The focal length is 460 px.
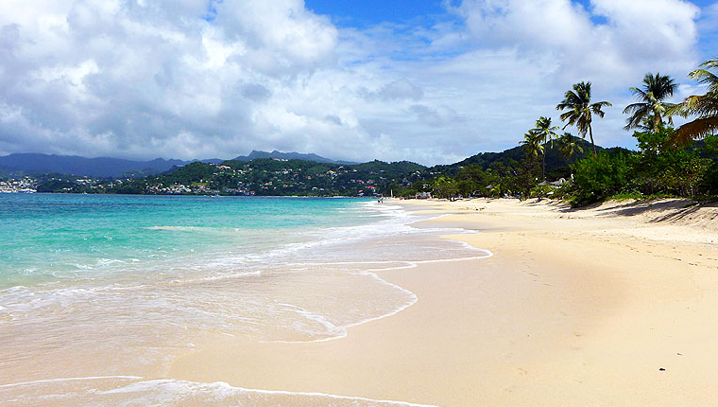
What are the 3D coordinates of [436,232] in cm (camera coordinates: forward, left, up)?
(2155, -356, -135)

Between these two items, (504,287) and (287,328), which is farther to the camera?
(504,287)

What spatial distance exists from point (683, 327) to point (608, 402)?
99.4 inches

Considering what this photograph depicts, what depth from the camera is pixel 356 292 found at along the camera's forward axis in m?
7.94

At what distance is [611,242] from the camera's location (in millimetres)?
13675

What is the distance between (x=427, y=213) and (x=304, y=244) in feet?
101

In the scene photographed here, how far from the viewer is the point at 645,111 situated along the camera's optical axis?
155 ft

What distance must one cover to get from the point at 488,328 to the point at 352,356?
1.89 m

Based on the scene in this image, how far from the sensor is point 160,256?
13.7 metres

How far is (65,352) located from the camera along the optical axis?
4819 millimetres

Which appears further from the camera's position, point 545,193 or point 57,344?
point 545,193

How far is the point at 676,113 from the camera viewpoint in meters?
25.4

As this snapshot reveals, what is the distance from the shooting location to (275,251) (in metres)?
14.8

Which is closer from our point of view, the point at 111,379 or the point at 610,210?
the point at 111,379

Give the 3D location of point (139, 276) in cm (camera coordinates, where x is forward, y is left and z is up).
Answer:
(998, 498, -166)

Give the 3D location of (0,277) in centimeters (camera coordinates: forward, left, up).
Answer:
(965, 804, -167)

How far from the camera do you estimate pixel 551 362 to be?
14.6 ft

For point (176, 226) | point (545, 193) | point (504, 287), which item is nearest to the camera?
point (504, 287)

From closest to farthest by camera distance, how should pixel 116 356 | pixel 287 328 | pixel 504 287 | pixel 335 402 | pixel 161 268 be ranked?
pixel 335 402 → pixel 116 356 → pixel 287 328 → pixel 504 287 → pixel 161 268

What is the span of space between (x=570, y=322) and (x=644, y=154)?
2553cm

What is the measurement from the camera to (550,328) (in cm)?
561

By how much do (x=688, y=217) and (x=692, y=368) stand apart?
17260mm

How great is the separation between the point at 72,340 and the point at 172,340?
127 cm
